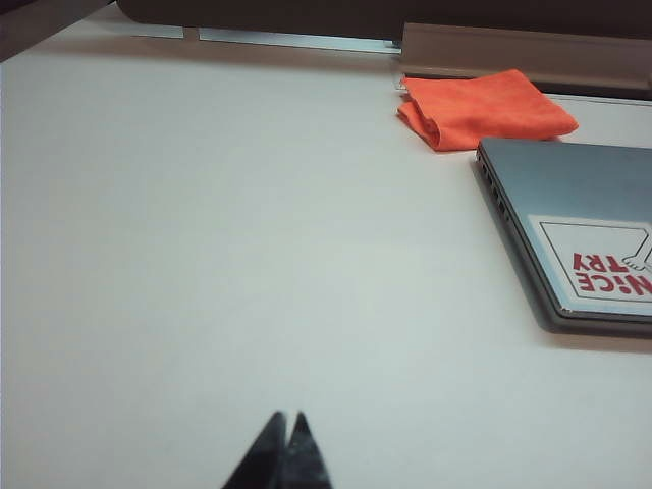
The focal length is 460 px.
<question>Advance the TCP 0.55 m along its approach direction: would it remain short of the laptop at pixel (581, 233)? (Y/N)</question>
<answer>N</answer>
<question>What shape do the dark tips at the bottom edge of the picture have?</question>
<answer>They are pointed, like two narrow triangles.</answer>
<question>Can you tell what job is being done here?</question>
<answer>No task is clearly under way, as the gripper isn't holding or touching anything in view.</answer>
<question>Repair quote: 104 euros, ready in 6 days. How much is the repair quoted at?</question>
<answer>104 euros</answer>
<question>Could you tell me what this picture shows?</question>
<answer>A pale tabletop with a folded orange cloth and a closed laptop with a sticker on the right, and dark gripper tips at the bottom.</answer>
